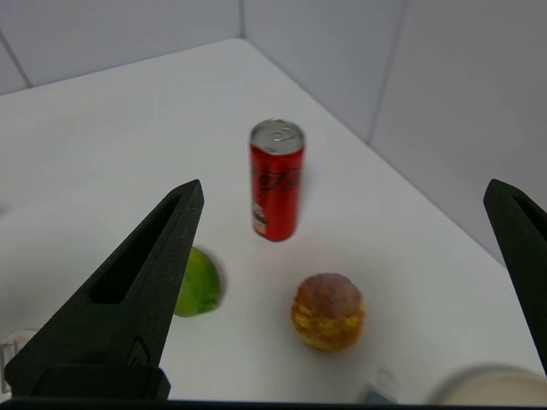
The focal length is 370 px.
The can is roughly 5.2 cm across.
The can has a depth from the camera of 37.3 cm.
